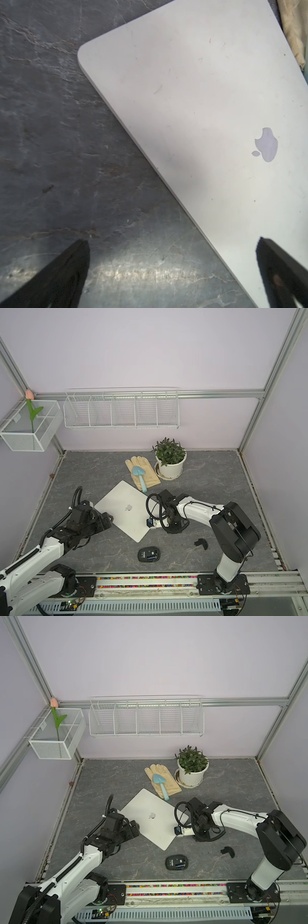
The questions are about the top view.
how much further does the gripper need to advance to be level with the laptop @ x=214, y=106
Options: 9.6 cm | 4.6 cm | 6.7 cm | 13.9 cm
9.6 cm
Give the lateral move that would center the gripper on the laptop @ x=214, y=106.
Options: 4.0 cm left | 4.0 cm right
4.0 cm right
